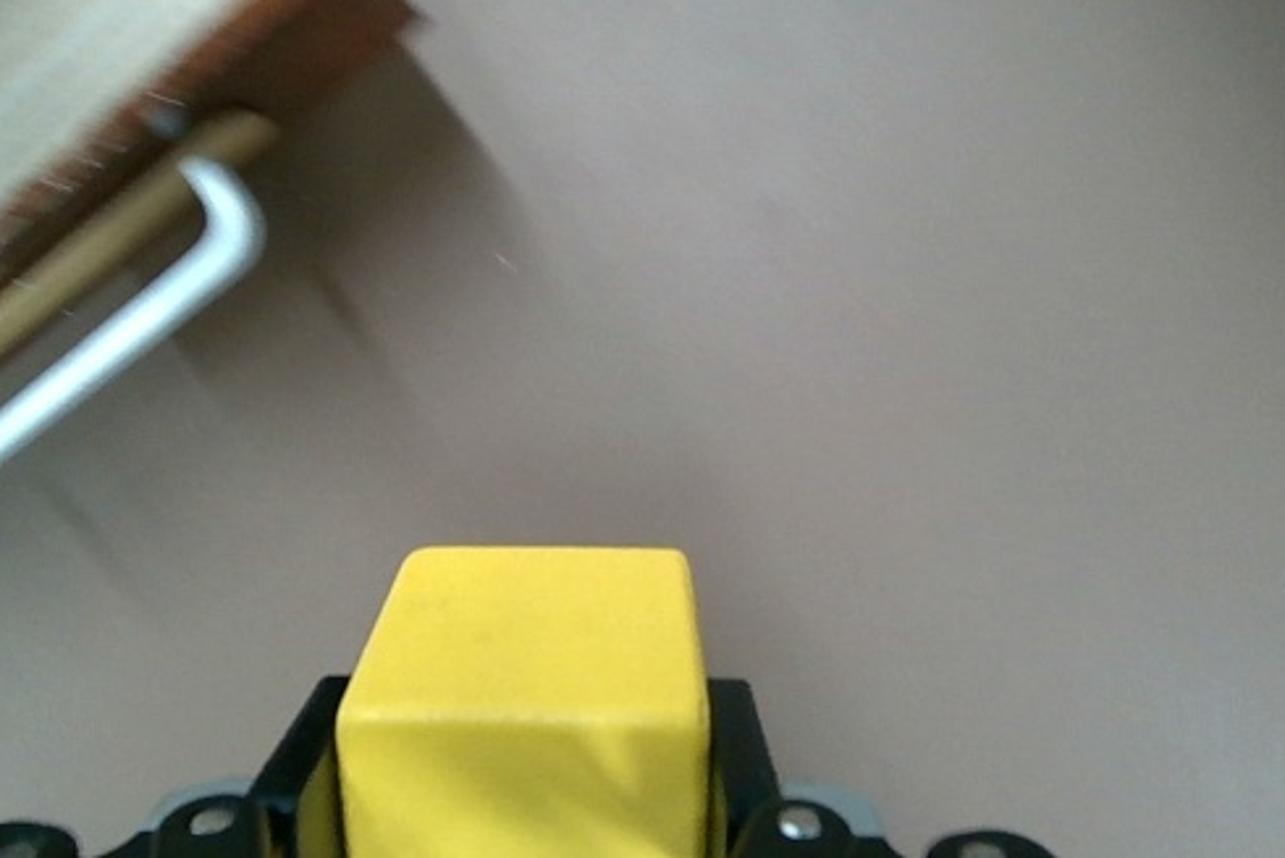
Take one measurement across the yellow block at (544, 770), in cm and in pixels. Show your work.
Real span ≈ 4.8 cm
Edge pixels: (342, 770), (706, 770)
Apparent span = 706 - 342 = 364 px
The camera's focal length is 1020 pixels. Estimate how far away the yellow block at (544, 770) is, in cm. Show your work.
Distance = focal length × real span / apparent span = 1020 × 4.8 / 364 = 13.5 cm
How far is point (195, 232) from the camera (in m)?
0.33
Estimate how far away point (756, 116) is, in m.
0.44
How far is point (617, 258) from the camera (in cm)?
45.0
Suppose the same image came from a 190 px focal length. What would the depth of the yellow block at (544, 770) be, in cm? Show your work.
Distance = focal length × real span / apparent span = 190 × 4.8 / 364 = 2.5 cm
